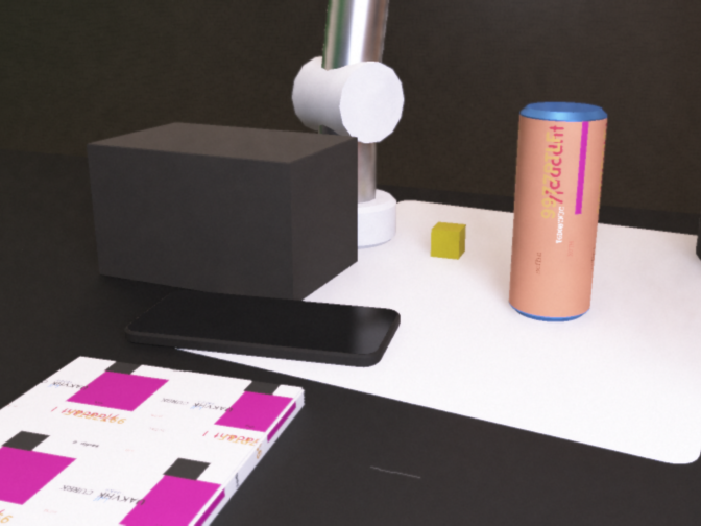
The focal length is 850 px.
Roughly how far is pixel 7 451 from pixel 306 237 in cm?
25.0

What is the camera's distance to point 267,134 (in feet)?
2.10

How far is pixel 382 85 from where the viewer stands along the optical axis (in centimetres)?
66.7

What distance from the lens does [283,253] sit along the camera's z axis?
562 mm

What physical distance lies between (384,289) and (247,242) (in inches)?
4.06

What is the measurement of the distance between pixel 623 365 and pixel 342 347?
16.0 cm

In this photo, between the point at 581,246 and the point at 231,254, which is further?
the point at 231,254

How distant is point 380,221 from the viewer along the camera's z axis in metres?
0.69

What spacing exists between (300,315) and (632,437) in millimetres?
217

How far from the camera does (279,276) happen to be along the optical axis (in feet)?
1.86

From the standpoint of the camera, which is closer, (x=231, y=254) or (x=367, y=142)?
(x=231, y=254)

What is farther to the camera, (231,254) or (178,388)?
(231,254)

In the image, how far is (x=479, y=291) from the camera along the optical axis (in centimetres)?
59.8

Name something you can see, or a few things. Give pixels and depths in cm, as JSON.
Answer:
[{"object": "block", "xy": [448, 240], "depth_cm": 66.5}, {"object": "phone", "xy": [267, 328], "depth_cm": 51.5}, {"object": "box", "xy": [225, 208], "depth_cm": 57.0}, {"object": "can", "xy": [556, 209], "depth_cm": 51.7}]

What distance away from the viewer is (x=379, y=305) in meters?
0.57

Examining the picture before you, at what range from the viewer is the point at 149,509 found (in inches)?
13.29

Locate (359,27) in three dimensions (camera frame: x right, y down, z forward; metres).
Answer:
(0.007, -0.181, 0.656)

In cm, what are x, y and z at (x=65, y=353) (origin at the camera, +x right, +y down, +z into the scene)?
(-16.7, 5.3, 50.3)
